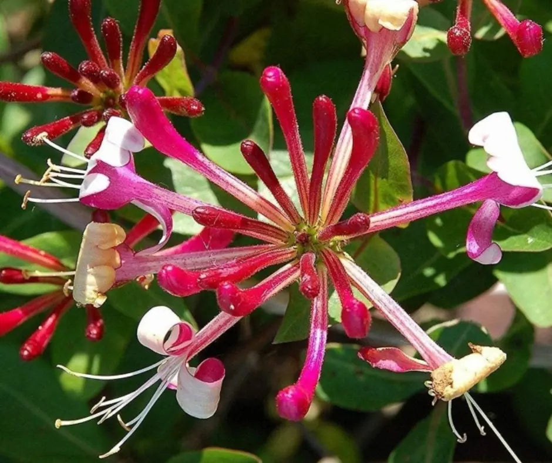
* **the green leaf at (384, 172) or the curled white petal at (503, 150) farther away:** The green leaf.
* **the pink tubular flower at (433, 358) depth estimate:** 16.1 centimetres.
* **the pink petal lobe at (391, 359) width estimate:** 0.4 centimetres.
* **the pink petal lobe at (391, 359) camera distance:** 16.4 centimetres.
